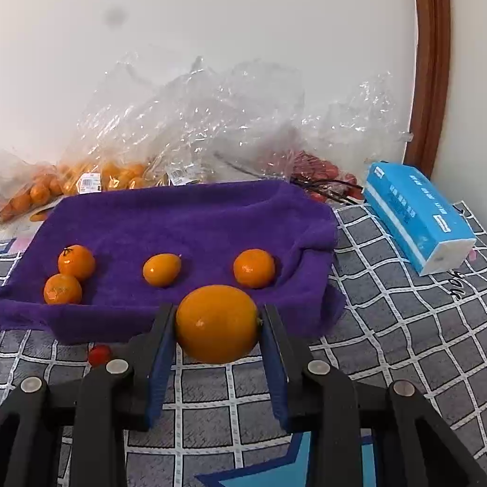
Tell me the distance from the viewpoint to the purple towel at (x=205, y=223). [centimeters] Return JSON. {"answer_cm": 36.6}
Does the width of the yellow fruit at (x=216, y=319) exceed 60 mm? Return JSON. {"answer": false}
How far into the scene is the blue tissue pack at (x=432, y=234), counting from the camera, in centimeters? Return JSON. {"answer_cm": 24.2}
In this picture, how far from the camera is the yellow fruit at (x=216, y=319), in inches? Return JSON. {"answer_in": 4.1}
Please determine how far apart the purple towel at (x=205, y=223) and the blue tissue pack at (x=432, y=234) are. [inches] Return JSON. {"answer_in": 10.7}
